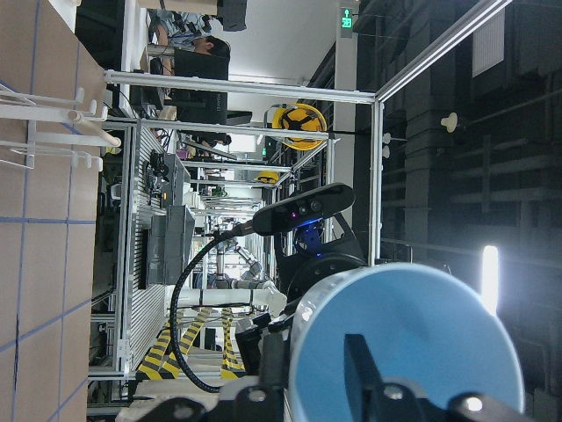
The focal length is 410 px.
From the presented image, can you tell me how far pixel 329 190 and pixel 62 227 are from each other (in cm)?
88.6

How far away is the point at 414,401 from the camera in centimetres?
10.7

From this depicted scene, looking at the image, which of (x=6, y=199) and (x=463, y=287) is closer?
(x=463, y=287)

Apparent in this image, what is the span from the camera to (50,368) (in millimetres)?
929

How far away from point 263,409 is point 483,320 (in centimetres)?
11.3

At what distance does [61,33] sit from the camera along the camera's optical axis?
3.134 ft

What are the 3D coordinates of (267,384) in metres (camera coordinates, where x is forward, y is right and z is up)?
(0.119, -0.006, -0.050)

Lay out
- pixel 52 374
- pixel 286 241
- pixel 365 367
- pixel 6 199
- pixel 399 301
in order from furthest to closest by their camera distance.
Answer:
1. pixel 52 374
2. pixel 6 199
3. pixel 286 241
4. pixel 399 301
5. pixel 365 367

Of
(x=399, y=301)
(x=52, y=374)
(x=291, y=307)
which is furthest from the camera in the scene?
(x=52, y=374)

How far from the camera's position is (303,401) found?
0.529 feet

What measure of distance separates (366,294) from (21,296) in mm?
839

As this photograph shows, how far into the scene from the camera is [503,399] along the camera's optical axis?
0.17 metres

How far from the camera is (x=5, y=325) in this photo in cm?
74.2

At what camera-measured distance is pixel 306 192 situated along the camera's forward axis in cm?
33.2

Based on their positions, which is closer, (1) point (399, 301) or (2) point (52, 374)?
(1) point (399, 301)

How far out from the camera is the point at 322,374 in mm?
172

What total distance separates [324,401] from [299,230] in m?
0.17

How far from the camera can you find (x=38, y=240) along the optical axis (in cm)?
86.9

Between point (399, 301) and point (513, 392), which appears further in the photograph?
point (399, 301)

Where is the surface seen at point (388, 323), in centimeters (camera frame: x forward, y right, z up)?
(19.8, 4.8, -5.4)

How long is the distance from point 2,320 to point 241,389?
0.81m

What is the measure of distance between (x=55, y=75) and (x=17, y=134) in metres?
0.22

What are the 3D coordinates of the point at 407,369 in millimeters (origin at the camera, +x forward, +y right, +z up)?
(195, 57, -76)
